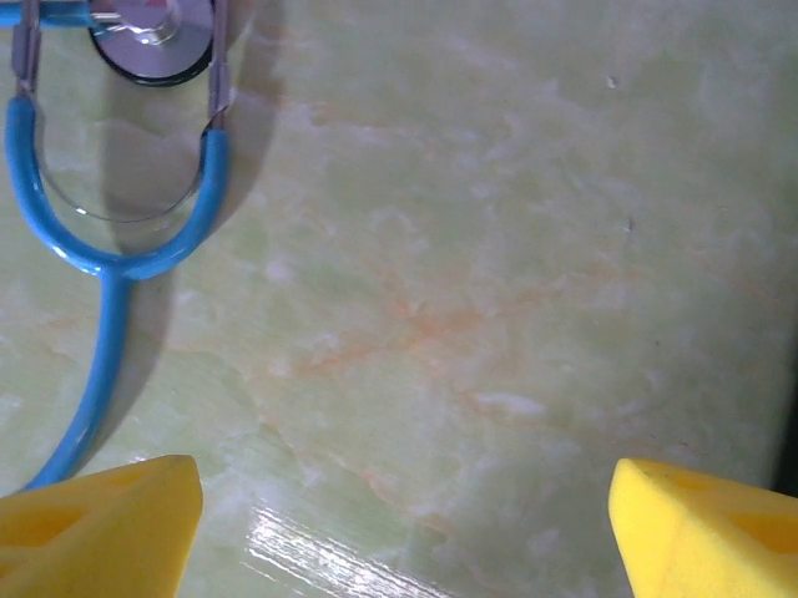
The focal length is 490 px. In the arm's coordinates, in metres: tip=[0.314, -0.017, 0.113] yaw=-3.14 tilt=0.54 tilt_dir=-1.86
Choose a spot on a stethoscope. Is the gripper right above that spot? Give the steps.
Stethoscope: at (156, 42)
Spot straight below the gripper: (363, 375)
Offset right in the picture: about -0.077 m
Offset up in the picture: about 0.120 m
Picture right, in the arm's axes = (cos(yaw), sin(yaw)) = (cos(-3.14), sin(-3.14)) = (-1.000, -0.002)
Picture up, in the arm's axes = (-sin(yaw), cos(yaw)) = (0.002, -1.000)
Move = offset right * picture right + offset up * picture up = -0.077 * (-1.000, -0.002) + 0.120 * (0.002, -1.000) = (0.077, -0.120) m
Target = tip + move = (0.314, -0.017) + (0.077, -0.120) = (0.391, -0.137) m
Distance to move = sqrt(0.077^2 + (-0.120)^2) = 0.143 m
Lined up (within 0.02 m)? 0.143 >= 0.02, so no
